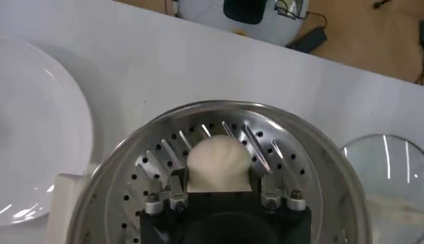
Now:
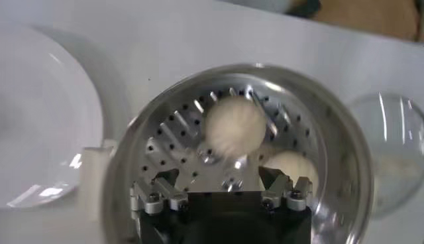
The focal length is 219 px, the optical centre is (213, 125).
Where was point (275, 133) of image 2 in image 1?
[268, 170]
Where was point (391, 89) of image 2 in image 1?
[393, 129]
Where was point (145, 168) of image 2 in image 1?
[126, 197]
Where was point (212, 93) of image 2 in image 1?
[203, 125]
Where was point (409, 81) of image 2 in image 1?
[412, 123]
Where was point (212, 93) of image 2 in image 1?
[204, 126]
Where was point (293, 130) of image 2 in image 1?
[287, 168]
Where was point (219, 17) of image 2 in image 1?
[220, 47]
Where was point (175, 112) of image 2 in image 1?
[163, 141]
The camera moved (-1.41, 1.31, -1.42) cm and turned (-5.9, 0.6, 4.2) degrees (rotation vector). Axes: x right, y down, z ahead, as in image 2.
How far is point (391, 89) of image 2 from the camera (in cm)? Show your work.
Same point in image 1: (393, 129)
Lens distortion: small
With the camera's turn undone = (393, 129) rotated by (5.9, -0.6, -4.2) degrees = (389, 93)
Shift in y = 93 - 89 = 4 px, too small to triangulate
Depth ≈ 47.4 cm
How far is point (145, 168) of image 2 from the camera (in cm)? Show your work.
Same point in image 1: (126, 197)
Lens distortion: small
With the camera's turn undone = (126, 197) rotated by (5.9, -0.6, -4.2) degrees = (130, 179)
Shift in x = 130 - 145 = -15 px
Pixels from centre = 130 - 213 = -83 px
Depth = (focal length * move right - pixels from centre * move ahead) / shift = (219 * (-1.41) - (-83) * (-1.42)) / (-15) = (-308.79 - 117.86) / (-15) = -426.65 / (-15) = 28.4 cm
